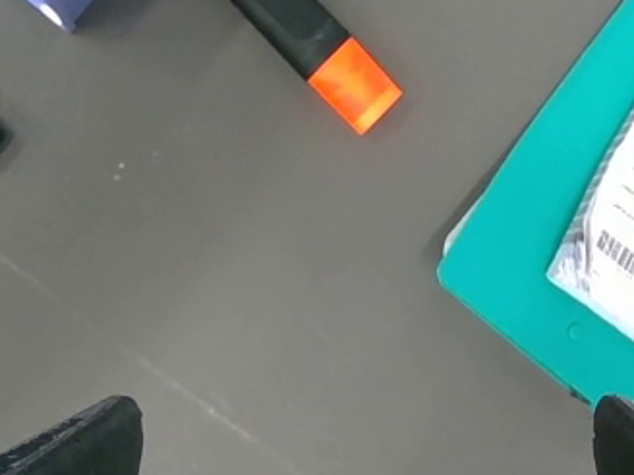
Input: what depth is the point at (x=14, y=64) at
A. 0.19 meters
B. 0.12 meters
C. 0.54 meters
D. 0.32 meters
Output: D
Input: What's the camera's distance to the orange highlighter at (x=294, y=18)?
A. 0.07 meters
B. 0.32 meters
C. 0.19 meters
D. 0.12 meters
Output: B
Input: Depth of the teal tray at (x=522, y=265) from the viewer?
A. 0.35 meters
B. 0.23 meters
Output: A
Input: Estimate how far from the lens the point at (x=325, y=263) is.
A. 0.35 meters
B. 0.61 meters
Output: A
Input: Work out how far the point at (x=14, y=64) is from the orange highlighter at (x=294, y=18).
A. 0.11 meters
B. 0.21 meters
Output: A
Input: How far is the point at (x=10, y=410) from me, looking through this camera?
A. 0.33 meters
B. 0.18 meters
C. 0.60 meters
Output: A
